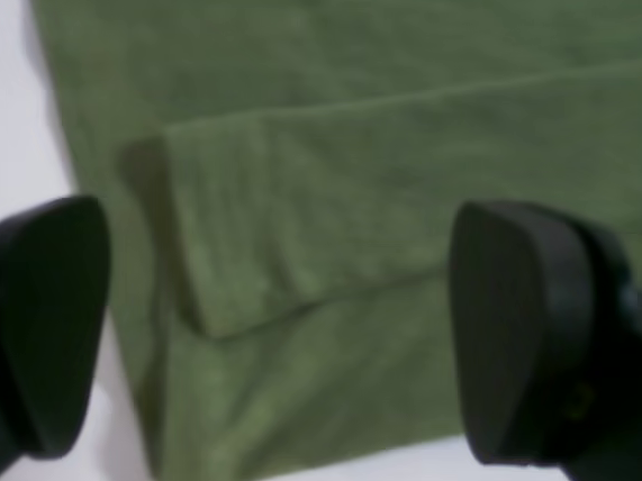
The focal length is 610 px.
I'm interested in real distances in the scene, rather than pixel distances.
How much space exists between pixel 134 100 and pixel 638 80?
189 millimetres

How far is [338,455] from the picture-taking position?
0.641 feet

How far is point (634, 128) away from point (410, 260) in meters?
0.094

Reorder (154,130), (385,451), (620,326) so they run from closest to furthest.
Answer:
(620,326) < (385,451) < (154,130)

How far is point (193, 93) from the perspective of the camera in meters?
0.240

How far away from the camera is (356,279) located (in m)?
0.214

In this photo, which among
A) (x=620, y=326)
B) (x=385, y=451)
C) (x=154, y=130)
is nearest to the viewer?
(x=620, y=326)

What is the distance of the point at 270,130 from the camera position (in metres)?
0.233

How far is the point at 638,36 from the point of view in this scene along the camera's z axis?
239 millimetres

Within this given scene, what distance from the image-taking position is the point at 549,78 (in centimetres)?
23.4

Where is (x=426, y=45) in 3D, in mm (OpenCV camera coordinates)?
(40, -74, 241)

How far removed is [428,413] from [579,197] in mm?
92

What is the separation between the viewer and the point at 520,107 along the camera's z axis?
23.1 centimetres

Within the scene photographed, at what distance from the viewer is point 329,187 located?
22.5 centimetres

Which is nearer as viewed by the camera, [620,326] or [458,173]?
[620,326]

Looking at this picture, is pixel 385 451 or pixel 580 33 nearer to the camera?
pixel 385 451

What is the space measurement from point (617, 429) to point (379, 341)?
131 mm

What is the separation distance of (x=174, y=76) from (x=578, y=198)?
0.157 meters

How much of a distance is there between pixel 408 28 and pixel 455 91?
0.032 meters

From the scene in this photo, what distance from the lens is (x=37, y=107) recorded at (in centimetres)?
24.2

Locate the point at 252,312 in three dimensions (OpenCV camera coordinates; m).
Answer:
(-0.024, 0.026, 0.211)

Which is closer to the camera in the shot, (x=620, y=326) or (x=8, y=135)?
(x=620, y=326)

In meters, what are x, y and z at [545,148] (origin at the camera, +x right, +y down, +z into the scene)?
(0.080, -0.032, 0.226)
